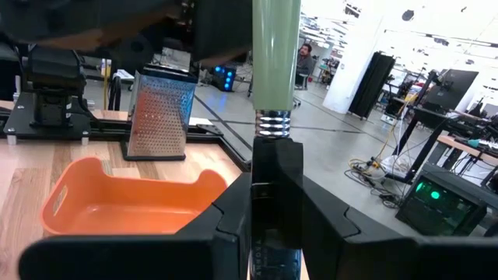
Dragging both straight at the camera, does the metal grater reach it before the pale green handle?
no
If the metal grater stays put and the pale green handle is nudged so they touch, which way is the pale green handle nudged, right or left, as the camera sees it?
left
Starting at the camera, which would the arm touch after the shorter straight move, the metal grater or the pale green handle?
the pale green handle
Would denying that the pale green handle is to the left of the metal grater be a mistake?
no
